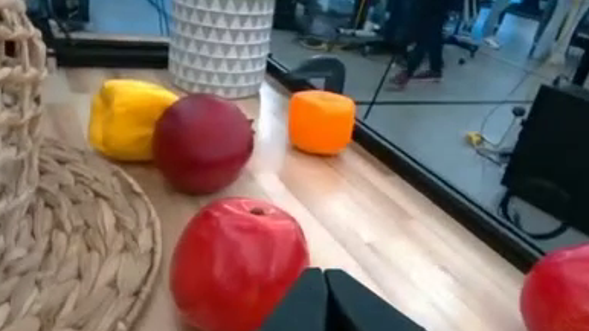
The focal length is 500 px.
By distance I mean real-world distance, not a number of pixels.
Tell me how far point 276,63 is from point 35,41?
1.683 feet

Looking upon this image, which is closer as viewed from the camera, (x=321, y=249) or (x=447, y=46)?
(x=321, y=249)

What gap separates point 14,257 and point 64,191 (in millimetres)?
88

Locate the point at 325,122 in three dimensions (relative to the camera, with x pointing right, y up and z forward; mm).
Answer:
(31, 43, 511)

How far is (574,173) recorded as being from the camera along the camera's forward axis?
2.186 meters

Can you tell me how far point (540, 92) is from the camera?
2.258 meters

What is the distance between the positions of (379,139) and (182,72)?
26.7 centimetres

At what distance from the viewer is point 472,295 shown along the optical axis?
0.359 metres

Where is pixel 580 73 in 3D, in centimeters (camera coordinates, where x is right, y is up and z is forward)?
(168.6, 53.5, 299.7)

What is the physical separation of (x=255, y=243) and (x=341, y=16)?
496.0 cm

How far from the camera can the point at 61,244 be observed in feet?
1.004

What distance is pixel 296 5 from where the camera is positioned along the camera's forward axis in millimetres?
4911

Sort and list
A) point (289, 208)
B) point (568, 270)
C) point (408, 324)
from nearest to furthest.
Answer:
point (408, 324)
point (568, 270)
point (289, 208)

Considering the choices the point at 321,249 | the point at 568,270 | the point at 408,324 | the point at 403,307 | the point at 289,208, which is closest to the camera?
the point at 408,324

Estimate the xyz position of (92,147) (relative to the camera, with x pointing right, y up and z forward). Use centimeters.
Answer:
(-18.5, 1.6, 45.0)

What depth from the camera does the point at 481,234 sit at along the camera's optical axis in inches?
17.09

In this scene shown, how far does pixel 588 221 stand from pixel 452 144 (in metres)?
0.998

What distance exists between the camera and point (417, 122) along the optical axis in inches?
129.95

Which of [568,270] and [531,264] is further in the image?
[531,264]

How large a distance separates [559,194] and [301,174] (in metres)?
2.088

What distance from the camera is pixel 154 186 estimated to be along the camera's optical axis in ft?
1.351

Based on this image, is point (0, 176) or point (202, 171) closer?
point (0, 176)

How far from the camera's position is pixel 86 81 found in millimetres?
606
